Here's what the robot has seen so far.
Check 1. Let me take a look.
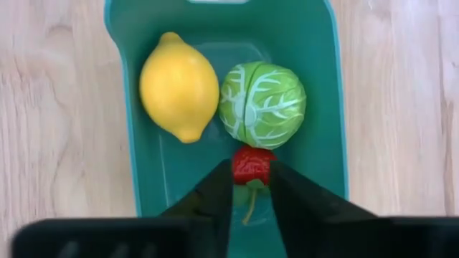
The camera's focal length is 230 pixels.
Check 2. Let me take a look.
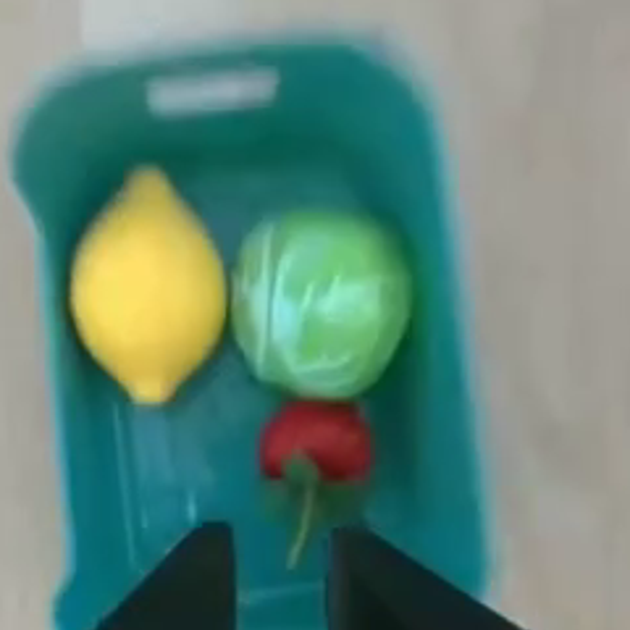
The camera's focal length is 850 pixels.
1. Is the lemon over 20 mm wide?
yes
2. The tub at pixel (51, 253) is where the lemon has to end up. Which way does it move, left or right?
left
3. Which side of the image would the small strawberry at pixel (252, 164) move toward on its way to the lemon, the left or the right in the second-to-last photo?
left
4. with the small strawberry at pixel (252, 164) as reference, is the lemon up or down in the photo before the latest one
up
